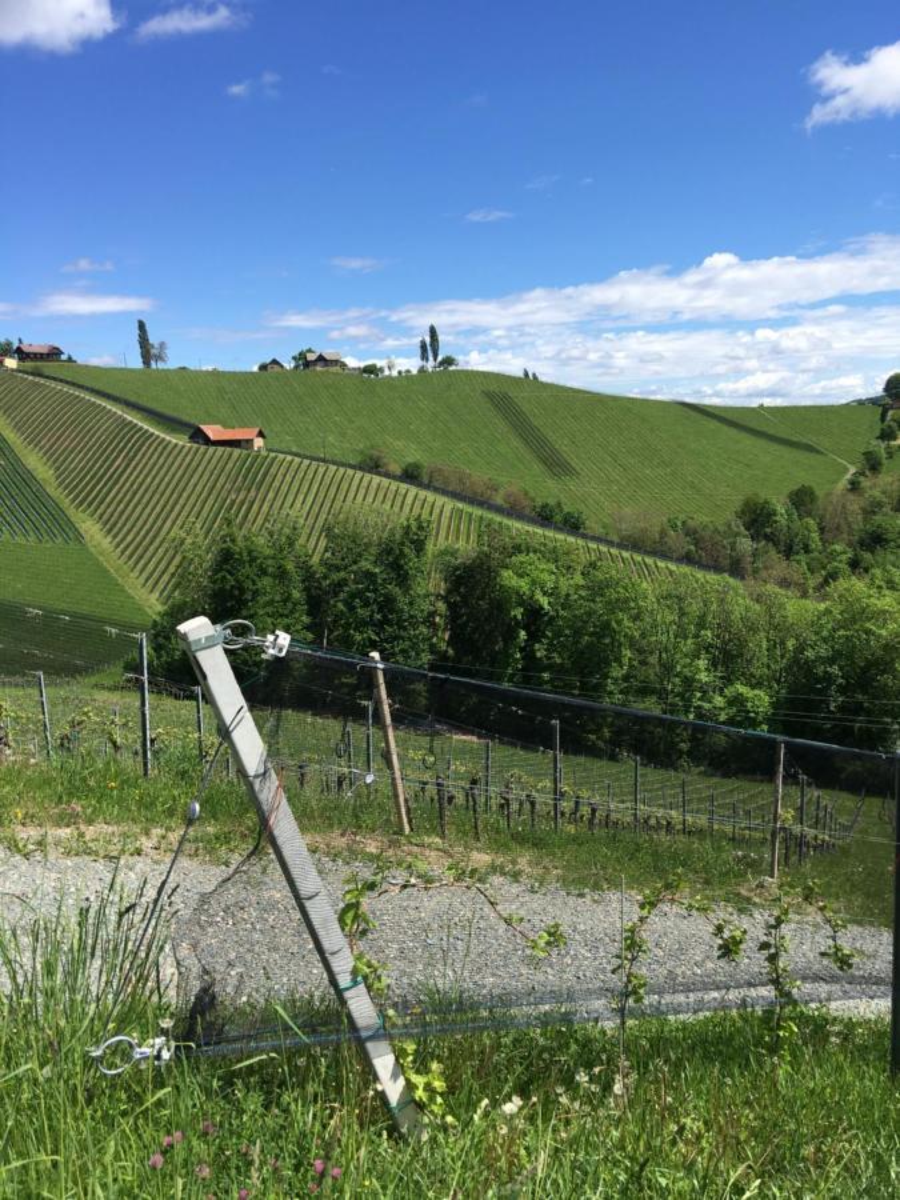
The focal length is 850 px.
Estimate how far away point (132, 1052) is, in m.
2.54
